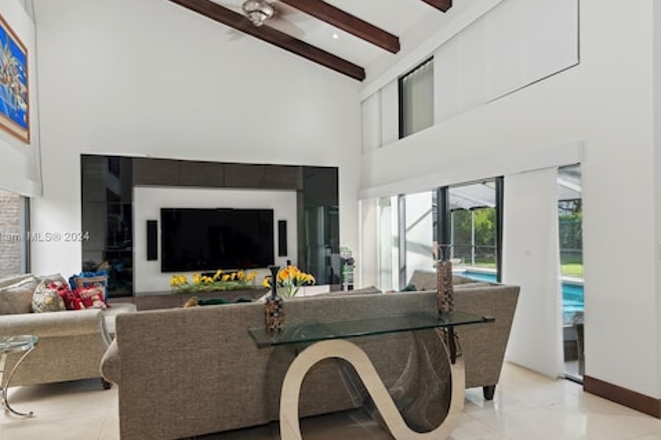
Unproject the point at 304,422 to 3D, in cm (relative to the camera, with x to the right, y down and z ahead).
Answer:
(-17, 139, 303)

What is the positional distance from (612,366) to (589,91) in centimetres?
215

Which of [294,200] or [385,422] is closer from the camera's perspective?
[385,422]

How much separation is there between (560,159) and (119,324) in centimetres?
346

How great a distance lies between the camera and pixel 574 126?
3.64 metres

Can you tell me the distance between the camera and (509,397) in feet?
11.1

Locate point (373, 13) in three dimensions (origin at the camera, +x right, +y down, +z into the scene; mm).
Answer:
(576, -2724, 6022)

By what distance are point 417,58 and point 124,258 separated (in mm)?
4754

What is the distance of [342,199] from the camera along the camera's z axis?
7.58 metres

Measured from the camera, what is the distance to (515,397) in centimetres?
339

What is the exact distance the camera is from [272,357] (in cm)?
267

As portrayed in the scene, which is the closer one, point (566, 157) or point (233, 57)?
point (566, 157)

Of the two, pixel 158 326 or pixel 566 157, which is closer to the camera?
pixel 158 326

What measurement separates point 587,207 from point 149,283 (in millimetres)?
5734

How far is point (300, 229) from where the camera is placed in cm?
738

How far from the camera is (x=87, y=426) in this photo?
3109 millimetres

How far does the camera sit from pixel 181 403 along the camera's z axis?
2541 millimetres

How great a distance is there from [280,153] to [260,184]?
2.06 ft

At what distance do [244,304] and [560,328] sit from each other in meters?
2.82

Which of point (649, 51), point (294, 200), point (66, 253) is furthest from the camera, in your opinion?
point (294, 200)

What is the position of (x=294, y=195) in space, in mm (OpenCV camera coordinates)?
(-575, -400, 7439)

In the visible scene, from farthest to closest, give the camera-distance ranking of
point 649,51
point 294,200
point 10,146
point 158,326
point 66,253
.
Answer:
point 294,200 > point 66,253 > point 10,146 > point 649,51 > point 158,326

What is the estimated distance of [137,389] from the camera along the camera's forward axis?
8.05 feet
